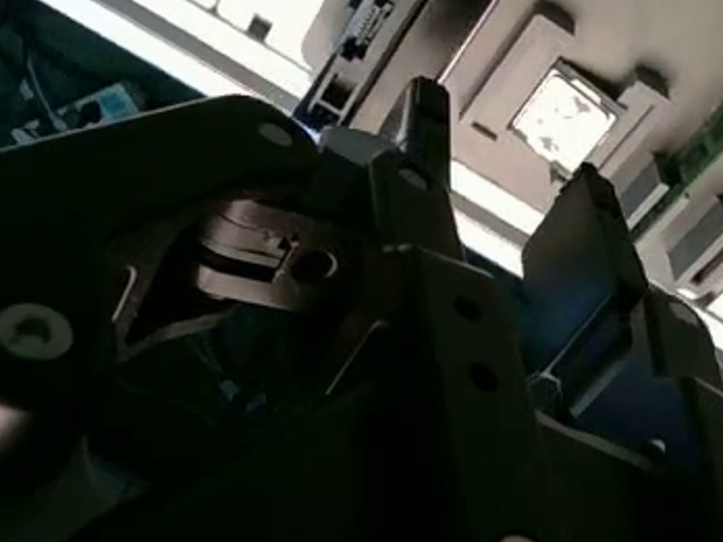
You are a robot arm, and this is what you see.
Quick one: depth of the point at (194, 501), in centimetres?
About 6.8 cm.

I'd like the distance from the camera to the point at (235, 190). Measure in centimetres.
About 10.1 cm.

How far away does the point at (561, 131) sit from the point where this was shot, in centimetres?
About 32.6 cm.

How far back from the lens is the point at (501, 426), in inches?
About 3.0 in.

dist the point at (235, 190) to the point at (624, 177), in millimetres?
About 272 mm.

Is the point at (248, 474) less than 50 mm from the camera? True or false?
False.

